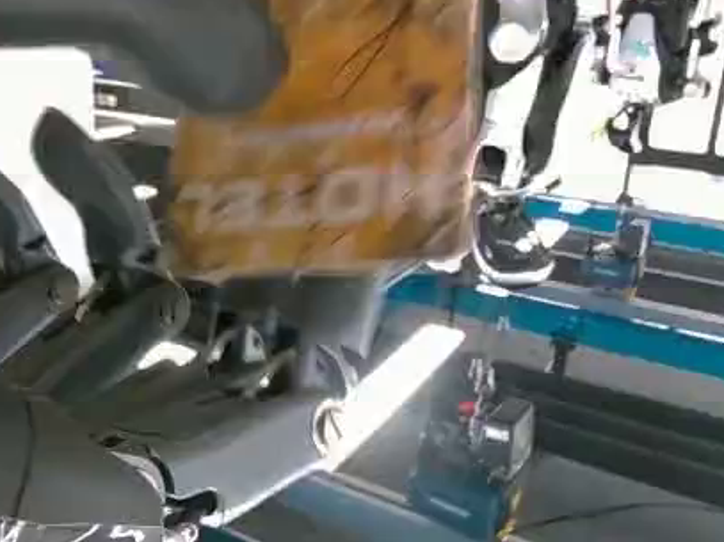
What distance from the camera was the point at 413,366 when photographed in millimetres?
3414

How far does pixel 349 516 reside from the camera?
248.1 cm

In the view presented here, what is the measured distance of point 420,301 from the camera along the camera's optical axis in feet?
14.44

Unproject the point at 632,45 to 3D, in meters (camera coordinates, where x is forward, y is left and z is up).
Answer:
(3.668, -1.239, 1.050)

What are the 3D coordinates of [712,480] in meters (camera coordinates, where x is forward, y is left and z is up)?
(3.100, -1.312, -0.791)

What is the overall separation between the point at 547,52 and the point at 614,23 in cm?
221.9

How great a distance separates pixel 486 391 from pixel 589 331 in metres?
2.00

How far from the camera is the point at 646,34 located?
143.70 inches

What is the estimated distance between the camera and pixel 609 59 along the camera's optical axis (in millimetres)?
3702

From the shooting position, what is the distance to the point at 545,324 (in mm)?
4196

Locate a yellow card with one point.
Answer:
(328, 71)

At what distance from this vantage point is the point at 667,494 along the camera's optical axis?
3.18 metres

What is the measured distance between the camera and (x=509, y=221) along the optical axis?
79.28 inches
